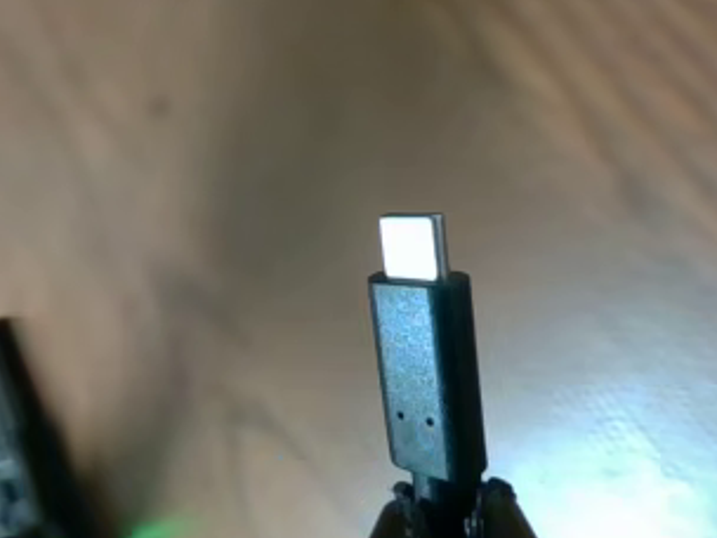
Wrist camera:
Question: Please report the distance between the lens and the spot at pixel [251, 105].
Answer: ~15.7 inches

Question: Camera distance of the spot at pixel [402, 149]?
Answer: ~12.7 inches

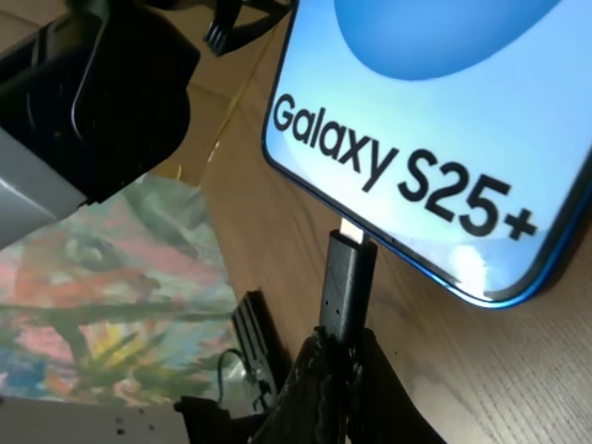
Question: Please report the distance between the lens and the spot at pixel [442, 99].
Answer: ~2.5 inches

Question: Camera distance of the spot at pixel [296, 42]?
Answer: ~3.5 inches

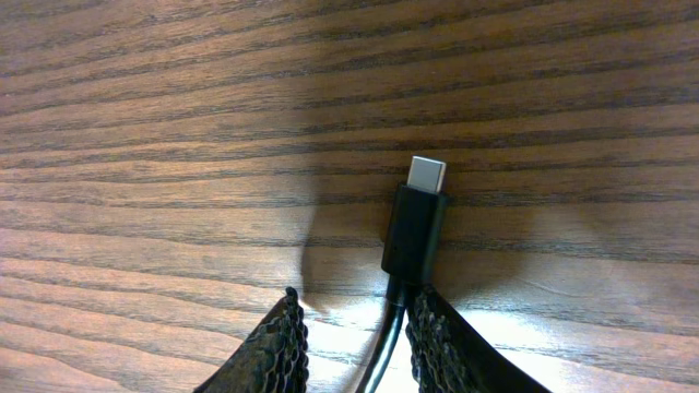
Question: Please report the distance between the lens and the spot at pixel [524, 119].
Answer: ~2.9 inches

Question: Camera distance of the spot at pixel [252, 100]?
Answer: ~3.4 inches

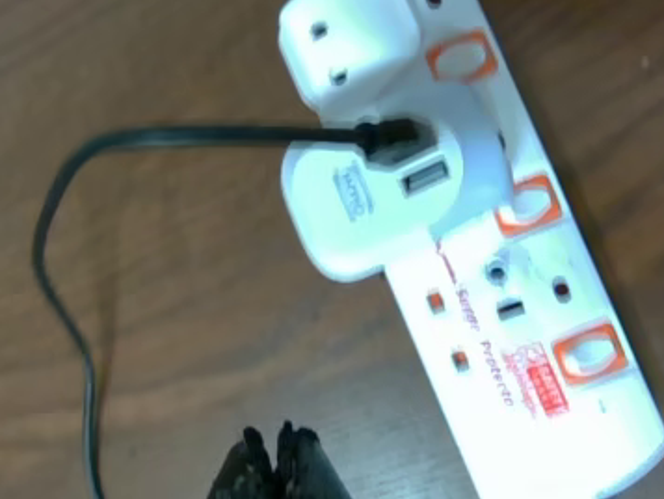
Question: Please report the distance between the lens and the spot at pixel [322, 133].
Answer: ~7.6 inches

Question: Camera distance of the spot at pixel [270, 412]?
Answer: ~10.6 inches

